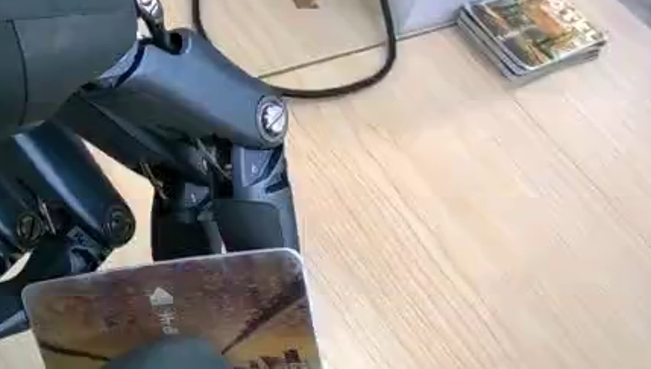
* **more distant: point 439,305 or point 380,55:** Point 380,55.
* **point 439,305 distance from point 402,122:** 9.8 centimeters.
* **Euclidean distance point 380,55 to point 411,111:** 3.9 centimeters.
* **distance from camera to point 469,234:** 28.5 centimeters.
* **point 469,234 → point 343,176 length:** 5.7 centimeters.
